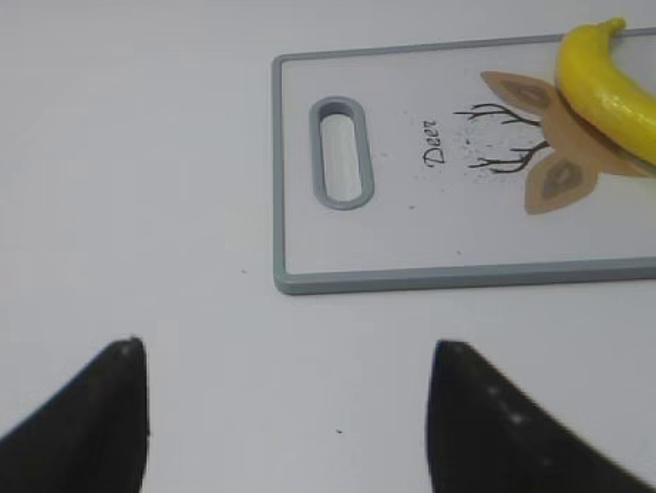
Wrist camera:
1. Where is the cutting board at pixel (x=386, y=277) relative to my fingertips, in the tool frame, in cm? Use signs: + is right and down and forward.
6.2, 11.1, 27.2
